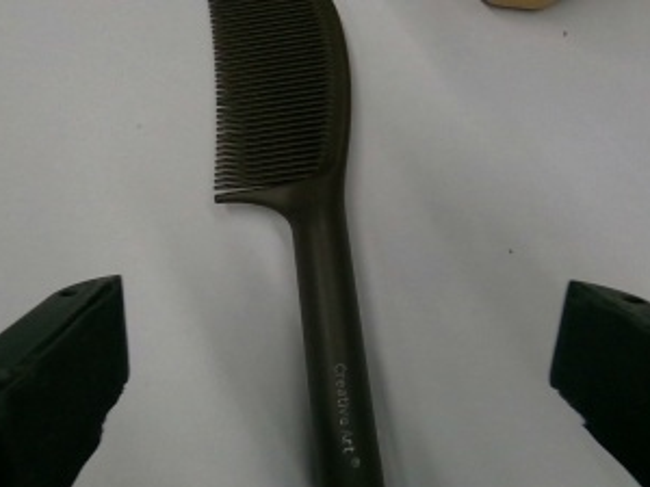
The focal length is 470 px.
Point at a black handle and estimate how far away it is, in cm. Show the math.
Position in the image: (352, 481)
Edges: (308, 364), (364, 356)
Size in pixels = √((364 − 308)² + (364 − 356)²) = 57 px
Actual size ≈ 1.7 cm
Depth = focal length × actual size / size in pixels = 470 × 1.7 / 57 = 14.0 cm
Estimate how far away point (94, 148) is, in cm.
17.9
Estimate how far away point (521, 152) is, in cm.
17.6
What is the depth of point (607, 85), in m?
0.184
